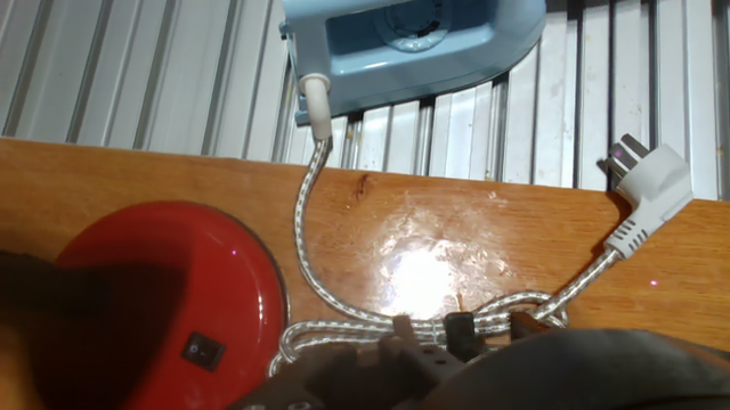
What distance is the point at (161, 254) from the camera at? Tell me briefly.

28.7 cm, roughly.

Given 80 cm, is the point at (291, 85) nearer the camera than that?

yes

How far from the camera would you say the point at (280, 293) is? Tell me briefly.

Maybe 29.0 cm.

please estimate depth for the point at (463, 134)
Tell me briefly.

Around 32.7 cm.

What distance is the point at (576, 142) from the camera at? Tell me briefly.

Maybe 32.3 cm.

Find the distance between the point at (615, 113) and the point at (463, 134). Answer in a sentence.

The distance is about 9.6 cm.

How much distance separates the camera from the point at (692, 54)? Tell me briefly.

33.2 cm, roughly.

Find the distance between the point at (280, 293) and the point at (576, 142). Tell me briefly.

Around 20.3 cm, point to point.

